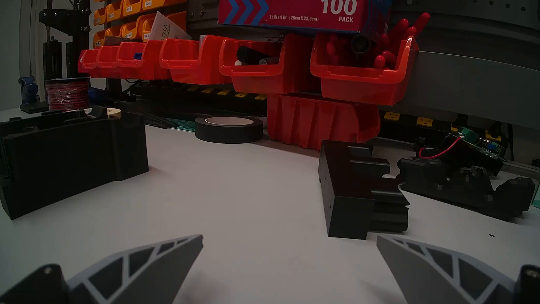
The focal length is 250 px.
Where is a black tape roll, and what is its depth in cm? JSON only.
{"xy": [223, 130], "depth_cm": 36.5}
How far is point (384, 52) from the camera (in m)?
0.24
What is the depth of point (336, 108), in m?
0.32
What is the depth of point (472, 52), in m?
0.34
